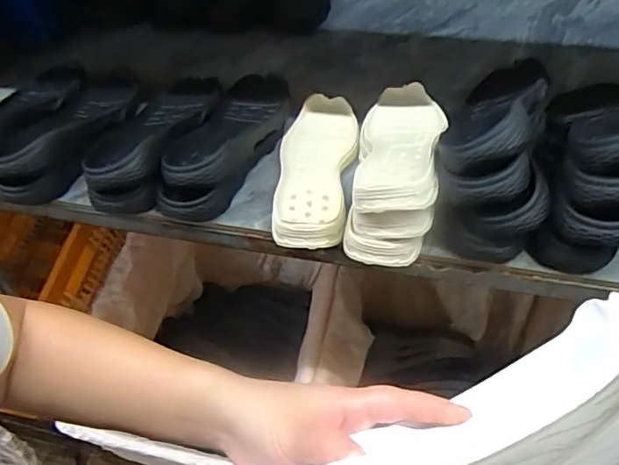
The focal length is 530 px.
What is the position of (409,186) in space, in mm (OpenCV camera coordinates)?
(98, -45, 513)

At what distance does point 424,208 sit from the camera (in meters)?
0.533

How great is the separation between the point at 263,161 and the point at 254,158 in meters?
0.030

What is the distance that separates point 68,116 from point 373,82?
1.638ft

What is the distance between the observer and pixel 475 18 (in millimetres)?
1009

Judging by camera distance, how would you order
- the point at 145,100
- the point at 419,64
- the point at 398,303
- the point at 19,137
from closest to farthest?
the point at 19,137 → the point at 145,100 → the point at 419,64 → the point at 398,303

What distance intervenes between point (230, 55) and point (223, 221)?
47.6cm

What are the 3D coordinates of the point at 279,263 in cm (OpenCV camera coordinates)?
(-8.3, 8.6, 144.6)

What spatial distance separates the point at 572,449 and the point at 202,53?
95.8cm

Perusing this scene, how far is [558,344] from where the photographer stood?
1.098 ft

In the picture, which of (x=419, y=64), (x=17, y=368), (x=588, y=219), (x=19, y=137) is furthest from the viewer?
(x=419, y=64)

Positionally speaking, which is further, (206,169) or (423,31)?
(423,31)

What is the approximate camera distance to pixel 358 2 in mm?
1113

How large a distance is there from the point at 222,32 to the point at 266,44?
0.343 feet

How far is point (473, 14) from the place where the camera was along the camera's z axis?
3.346 ft

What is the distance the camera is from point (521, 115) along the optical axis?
50.2cm

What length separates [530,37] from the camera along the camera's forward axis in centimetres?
95.6

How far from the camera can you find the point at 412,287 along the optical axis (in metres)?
1.406

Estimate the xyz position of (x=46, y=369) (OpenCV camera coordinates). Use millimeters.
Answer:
(-191, 100, 382)

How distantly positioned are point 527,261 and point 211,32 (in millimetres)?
762

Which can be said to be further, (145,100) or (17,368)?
(145,100)

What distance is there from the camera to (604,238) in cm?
50.7

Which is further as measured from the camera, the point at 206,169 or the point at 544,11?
the point at 544,11
